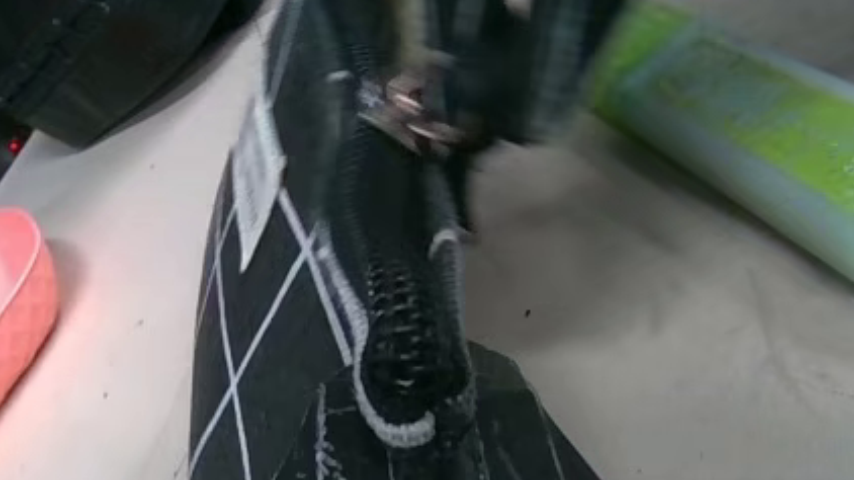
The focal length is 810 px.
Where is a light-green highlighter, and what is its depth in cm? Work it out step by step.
Pixel: (794, 152)
Opposite edges: (767, 223), (828, 75)
Size in the image = sqrt((828 - 767)**2 + (223 - 75)**2) = 160 px
Actual size ~ 2.7 cm
Distance = focal length * actual size / size in the image = 810 * 2.7 / 160 = 13.7 cm
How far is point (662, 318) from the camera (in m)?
0.14
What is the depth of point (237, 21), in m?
0.42
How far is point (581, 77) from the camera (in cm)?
8.2
